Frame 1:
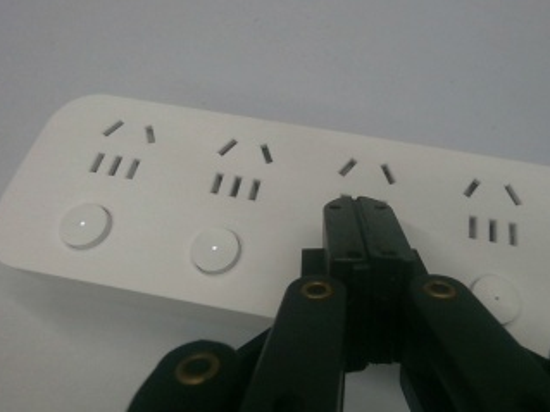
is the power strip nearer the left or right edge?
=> left
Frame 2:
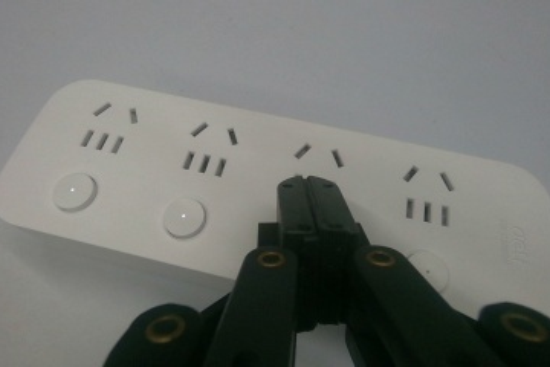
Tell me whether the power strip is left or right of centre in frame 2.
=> left
